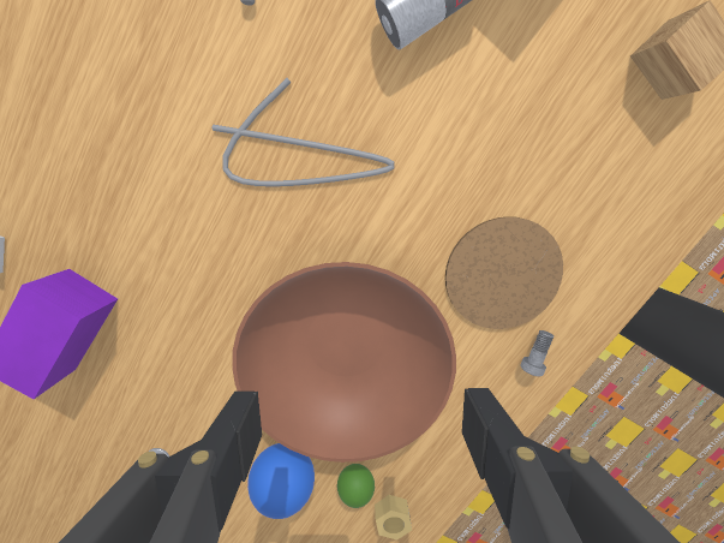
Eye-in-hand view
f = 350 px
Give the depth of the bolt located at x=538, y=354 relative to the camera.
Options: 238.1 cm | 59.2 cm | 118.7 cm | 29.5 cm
29.5 cm
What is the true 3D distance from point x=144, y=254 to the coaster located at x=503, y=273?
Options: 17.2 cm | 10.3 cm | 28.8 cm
28.8 cm
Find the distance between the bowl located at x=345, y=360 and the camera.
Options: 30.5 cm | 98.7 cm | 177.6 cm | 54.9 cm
30.5 cm
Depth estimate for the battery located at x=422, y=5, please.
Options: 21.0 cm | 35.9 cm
21.0 cm
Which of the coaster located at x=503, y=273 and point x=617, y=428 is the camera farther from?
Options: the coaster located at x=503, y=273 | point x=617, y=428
point x=617, y=428
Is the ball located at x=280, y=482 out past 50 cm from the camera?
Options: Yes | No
No
